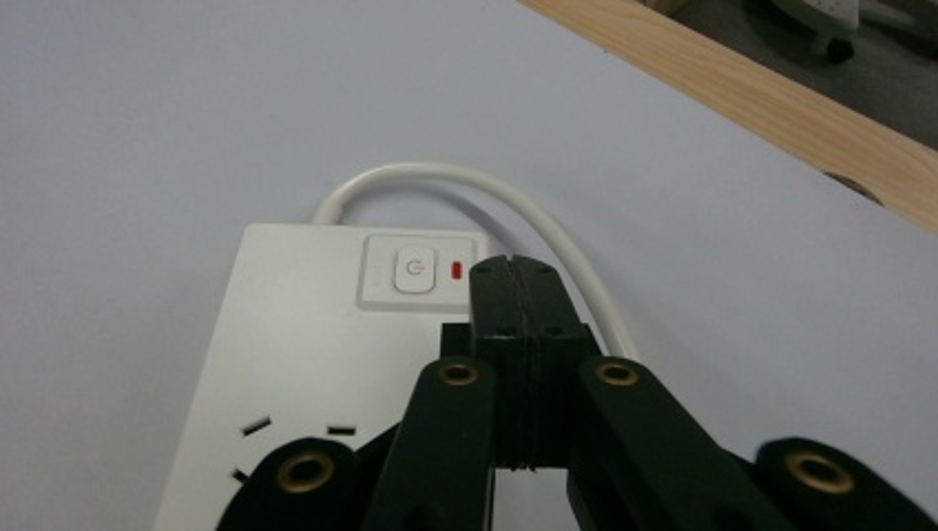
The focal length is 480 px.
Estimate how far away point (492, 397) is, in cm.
6.6
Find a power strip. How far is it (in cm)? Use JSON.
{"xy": [344, 295], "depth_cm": 15.4}
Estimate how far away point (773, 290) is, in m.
0.20
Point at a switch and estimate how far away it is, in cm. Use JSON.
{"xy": [414, 266], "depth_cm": 15.9}
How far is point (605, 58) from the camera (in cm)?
27.0
